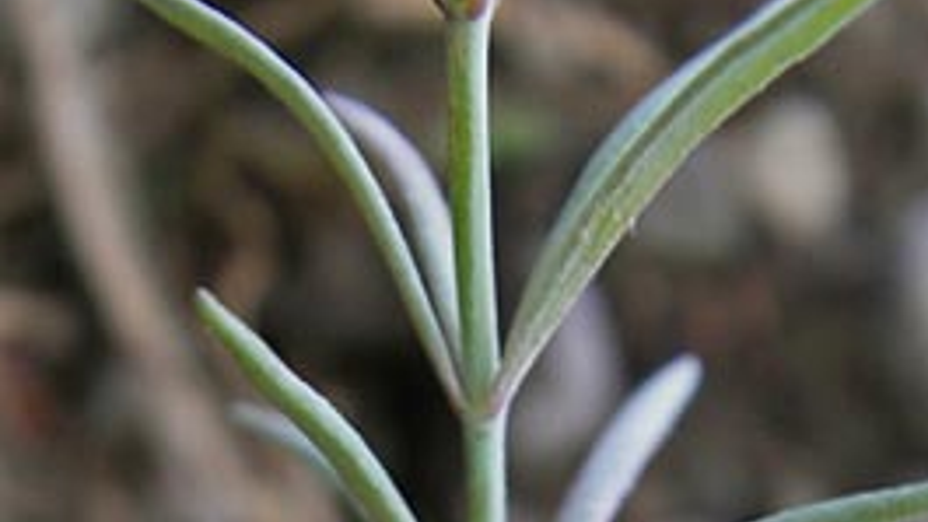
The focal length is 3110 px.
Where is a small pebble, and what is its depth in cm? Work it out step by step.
Location: (796, 169)
Edges: (786, 99), (807, 243)
Apparent size = √((807 − 786)² + (243 − 99)²) = 146 px
Actual size ≈ 1.4 cm
Distance from the camera = focal length × actual size / apparent size = 3110 × 1.4 / 146 = 29.8 cm
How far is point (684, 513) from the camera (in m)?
0.286
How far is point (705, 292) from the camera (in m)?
0.289
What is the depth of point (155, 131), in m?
0.288
